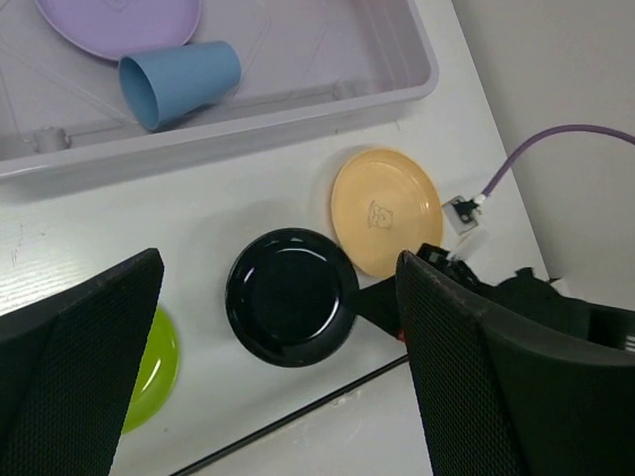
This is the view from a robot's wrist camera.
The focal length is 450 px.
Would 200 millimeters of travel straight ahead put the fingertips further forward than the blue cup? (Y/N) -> N.
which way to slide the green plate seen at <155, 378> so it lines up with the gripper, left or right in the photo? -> Right.
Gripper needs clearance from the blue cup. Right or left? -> Right.
